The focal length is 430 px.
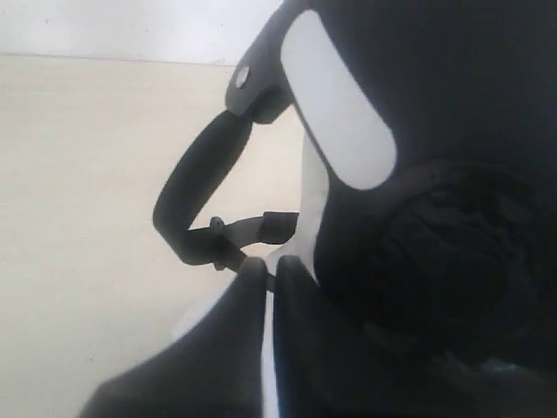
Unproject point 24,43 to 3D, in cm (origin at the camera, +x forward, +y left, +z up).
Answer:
(50.6, 29.4, 17.0)

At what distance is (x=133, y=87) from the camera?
56.5 centimetres

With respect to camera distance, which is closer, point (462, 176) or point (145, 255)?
point (462, 176)

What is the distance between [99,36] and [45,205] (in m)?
0.237

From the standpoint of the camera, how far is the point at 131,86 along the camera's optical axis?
0.564m

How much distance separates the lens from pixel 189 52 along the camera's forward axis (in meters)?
0.608

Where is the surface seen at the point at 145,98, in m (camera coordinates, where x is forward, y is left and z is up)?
(0.559, 0.170, 0.118)

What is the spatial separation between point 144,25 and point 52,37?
0.106 meters

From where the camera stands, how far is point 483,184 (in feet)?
0.278

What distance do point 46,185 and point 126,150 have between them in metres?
0.095

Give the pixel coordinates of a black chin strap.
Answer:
[196,186]

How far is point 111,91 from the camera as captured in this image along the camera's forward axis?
1.786ft

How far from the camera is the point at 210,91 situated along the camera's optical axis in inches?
24.19

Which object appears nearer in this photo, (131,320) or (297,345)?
(297,345)

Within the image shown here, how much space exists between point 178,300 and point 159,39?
352 millimetres

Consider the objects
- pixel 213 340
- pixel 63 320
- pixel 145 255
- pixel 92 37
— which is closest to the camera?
pixel 213 340

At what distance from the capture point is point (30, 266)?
374mm

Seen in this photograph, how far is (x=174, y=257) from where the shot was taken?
1.402ft
